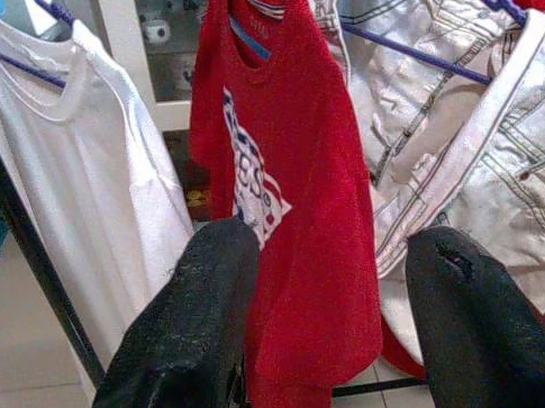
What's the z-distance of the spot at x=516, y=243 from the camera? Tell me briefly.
Approximately 414 mm.
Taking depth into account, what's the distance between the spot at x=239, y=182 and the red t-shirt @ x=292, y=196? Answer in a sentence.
I get 119 mm.
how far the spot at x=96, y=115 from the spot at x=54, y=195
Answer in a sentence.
They're about 121 mm apart.
